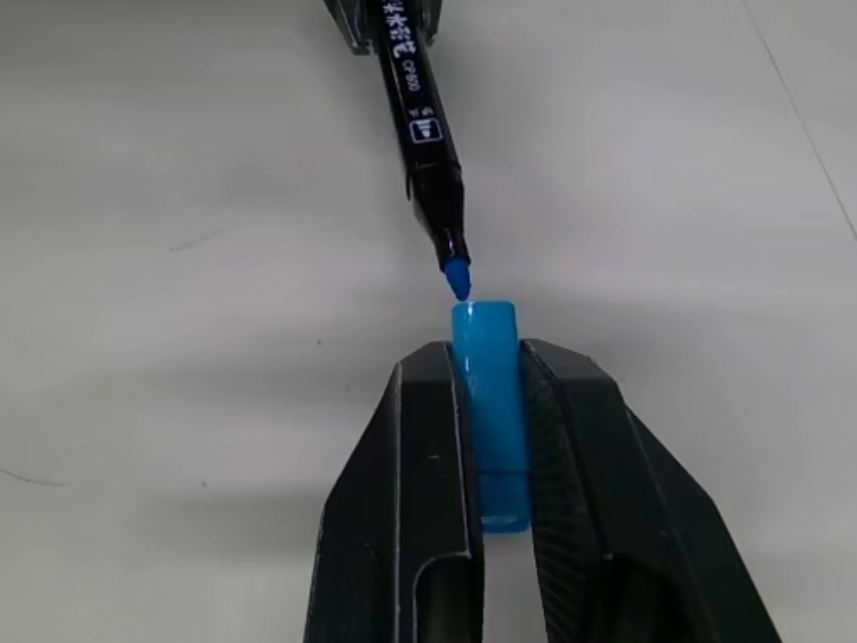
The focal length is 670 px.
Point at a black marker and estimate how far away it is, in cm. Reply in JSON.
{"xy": [433, 184], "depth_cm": 13.6}
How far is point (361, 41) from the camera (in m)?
0.16
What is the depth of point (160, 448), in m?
0.15
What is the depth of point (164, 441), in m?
0.15
